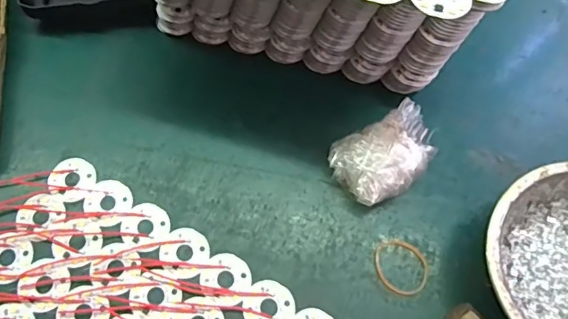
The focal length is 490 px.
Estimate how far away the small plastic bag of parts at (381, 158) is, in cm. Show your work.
Edges: (340, 184), (428, 128)
Actual size: about 7.0 cm
Apparent size = sqrt((428 - 340)^2 + (184 - 128)^2) = 104 px
Depth = focal length * actual size / apparent size = 490 * 7.0 / 104 = 33.0 cm
